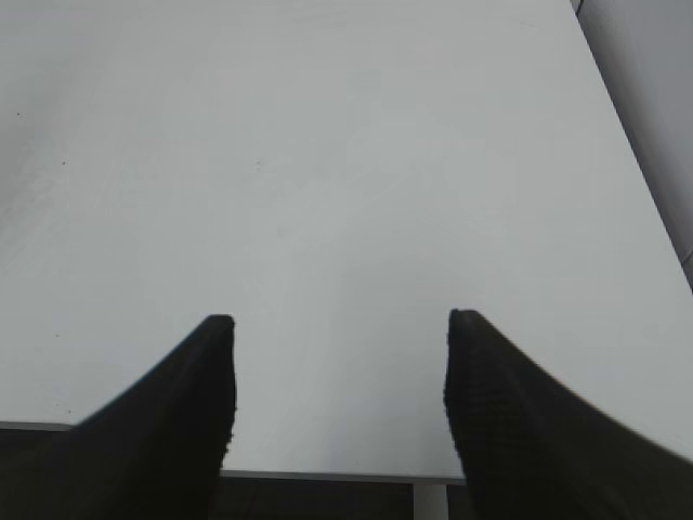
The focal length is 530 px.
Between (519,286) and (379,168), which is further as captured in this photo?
(379,168)

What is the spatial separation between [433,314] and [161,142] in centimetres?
28.8

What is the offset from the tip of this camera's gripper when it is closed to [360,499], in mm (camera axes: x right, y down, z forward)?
(8, 127, 193)

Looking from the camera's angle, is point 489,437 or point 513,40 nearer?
point 489,437

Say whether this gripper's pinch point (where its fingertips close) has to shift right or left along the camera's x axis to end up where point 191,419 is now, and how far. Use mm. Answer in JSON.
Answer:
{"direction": "left", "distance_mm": 25}

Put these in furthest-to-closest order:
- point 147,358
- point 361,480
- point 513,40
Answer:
1. point 513,40
2. point 147,358
3. point 361,480

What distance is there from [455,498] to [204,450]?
0.261m

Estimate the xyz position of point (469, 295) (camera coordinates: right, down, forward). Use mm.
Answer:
(86, 39, 381)

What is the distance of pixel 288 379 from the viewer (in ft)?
1.127

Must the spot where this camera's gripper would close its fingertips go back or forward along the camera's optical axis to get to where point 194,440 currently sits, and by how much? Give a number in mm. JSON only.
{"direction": "back", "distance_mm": 31}

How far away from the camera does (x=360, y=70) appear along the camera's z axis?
537 millimetres

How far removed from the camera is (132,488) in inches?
2.51

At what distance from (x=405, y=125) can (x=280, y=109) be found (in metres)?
0.118

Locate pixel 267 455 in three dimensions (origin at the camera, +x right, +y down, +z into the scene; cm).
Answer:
(-4.8, 12.7, 31.5)

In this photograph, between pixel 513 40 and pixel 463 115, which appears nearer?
pixel 463 115

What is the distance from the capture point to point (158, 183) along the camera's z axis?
0.449m

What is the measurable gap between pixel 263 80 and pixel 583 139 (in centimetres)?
30.5

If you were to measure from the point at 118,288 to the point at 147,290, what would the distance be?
0.022 meters

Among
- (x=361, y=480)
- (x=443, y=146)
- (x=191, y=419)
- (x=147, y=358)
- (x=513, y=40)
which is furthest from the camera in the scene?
(x=513, y=40)

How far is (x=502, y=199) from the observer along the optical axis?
17.09 inches

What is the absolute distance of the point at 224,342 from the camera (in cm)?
10.6

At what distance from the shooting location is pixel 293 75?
1.750 feet

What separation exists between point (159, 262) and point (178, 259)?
0.54 inches

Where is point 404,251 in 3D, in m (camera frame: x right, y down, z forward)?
(0.042, 0.009, 0.404)

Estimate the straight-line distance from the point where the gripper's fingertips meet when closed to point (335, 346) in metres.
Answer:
0.241

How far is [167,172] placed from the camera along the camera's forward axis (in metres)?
0.456

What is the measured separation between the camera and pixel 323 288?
384 mm
